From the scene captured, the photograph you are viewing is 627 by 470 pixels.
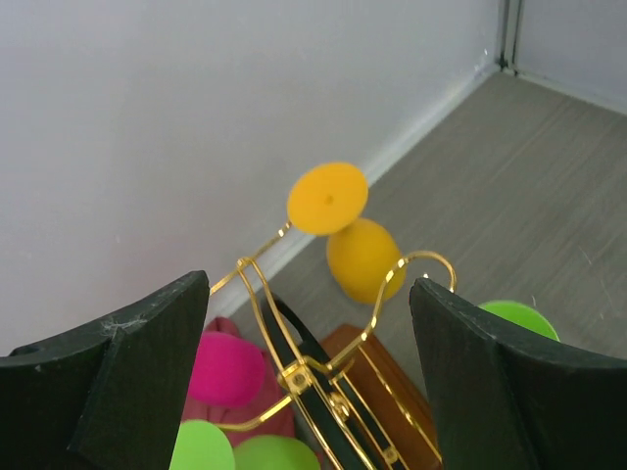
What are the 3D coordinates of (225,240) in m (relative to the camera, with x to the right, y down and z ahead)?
(-0.129, 0.005, 0.566)

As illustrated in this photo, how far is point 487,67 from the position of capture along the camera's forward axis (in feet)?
2.352

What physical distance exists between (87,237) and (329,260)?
275mm

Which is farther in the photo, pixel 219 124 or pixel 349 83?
pixel 349 83

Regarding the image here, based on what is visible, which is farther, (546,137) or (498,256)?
(546,137)

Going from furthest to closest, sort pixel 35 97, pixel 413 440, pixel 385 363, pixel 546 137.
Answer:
pixel 546 137
pixel 385 363
pixel 413 440
pixel 35 97

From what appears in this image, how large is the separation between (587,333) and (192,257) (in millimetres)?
515

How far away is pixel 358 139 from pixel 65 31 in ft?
1.351

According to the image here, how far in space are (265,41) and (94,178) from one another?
240mm

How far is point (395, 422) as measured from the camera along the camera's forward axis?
45.7 cm

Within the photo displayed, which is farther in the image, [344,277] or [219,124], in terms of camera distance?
[219,124]

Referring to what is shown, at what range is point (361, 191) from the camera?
0.326 meters

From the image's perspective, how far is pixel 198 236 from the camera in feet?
1.741

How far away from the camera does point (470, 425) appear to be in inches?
3.64

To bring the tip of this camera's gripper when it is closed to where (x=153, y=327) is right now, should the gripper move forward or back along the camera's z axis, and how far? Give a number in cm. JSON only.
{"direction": "back", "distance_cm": 5.2}

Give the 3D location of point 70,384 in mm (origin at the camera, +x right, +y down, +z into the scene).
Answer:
(-41, 25, 64)

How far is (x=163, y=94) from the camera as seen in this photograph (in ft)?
1.296

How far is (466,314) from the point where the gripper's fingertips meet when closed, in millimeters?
65

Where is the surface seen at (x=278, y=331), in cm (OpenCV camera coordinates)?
(-2.5, 6.8, 27.5)

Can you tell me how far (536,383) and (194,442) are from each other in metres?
0.265

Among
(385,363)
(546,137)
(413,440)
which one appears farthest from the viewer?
(546,137)

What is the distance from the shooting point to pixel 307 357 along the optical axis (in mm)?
252

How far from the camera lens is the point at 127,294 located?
0.511 metres

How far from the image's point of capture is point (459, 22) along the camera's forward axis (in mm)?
611

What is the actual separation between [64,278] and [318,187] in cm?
32.2

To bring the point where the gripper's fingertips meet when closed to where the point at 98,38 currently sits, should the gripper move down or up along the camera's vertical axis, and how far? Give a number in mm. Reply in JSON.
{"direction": "up", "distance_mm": 192}

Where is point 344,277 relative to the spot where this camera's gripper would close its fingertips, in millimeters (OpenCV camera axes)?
(35, 26, 260)
